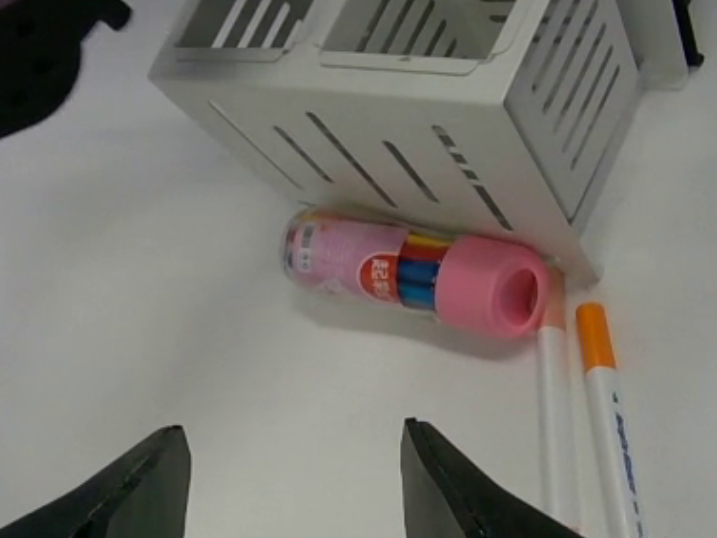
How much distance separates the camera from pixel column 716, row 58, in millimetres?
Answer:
356 millimetres
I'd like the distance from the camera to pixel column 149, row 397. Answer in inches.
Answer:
17.8 inches
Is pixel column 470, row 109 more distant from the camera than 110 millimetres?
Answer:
yep
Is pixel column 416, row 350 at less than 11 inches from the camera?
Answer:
nope
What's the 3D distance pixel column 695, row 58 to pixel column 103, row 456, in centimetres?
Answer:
38.4 centimetres
